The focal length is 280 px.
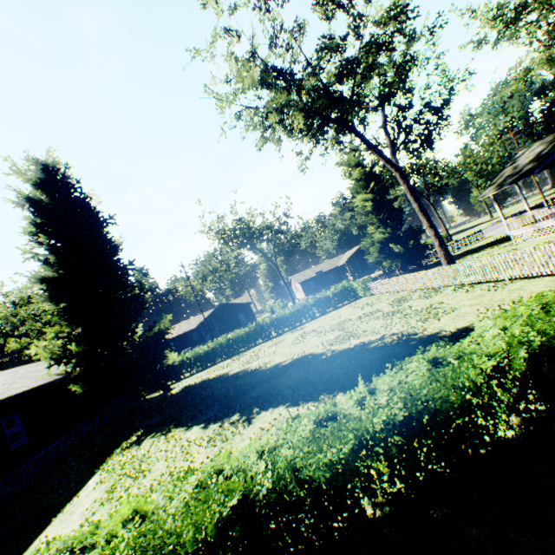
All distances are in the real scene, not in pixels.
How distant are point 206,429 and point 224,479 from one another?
785 centimetres

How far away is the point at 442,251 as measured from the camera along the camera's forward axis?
60.6 feet

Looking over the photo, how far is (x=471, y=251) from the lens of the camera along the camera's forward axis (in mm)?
28188

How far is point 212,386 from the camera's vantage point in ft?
60.5

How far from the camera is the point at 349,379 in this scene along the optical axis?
32.7ft

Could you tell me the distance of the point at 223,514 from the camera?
138 inches

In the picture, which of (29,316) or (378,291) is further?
(29,316)

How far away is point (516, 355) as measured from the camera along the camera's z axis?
14.1 ft

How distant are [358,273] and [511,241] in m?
36.5

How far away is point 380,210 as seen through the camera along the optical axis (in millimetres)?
31453

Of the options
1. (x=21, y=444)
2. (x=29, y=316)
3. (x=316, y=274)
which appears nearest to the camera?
(x=21, y=444)

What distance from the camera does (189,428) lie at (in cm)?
1213

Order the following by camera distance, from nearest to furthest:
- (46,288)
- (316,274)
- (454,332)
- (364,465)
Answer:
(364,465)
(454,332)
(46,288)
(316,274)

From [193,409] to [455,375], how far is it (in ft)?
45.7

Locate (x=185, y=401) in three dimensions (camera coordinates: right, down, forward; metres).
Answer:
(-5.70, 7.69, 17.14)

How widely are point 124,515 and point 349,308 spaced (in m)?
23.5

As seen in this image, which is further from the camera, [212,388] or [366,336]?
[212,388]

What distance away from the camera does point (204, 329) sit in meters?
57.1

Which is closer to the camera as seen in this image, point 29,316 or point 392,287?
point 392,287

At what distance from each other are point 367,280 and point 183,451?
22.7 metres

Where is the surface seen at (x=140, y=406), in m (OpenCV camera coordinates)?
(-9.60, 8.99, 19.38)

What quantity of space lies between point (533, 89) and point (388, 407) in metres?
110

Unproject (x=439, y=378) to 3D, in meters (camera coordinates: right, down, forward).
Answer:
(2.44, 1.52, 4.18)
